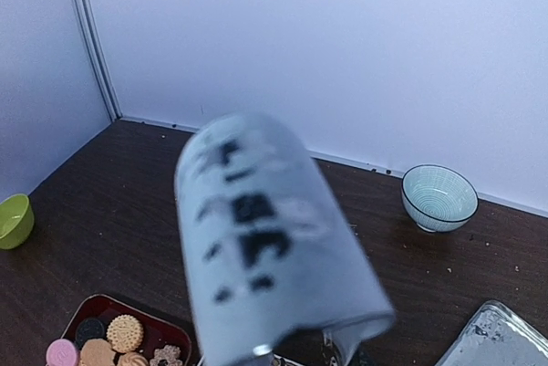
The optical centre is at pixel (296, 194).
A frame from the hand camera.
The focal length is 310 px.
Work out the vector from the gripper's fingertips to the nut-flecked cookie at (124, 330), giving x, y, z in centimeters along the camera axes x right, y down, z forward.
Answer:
-19.9, 10.2, 20.1
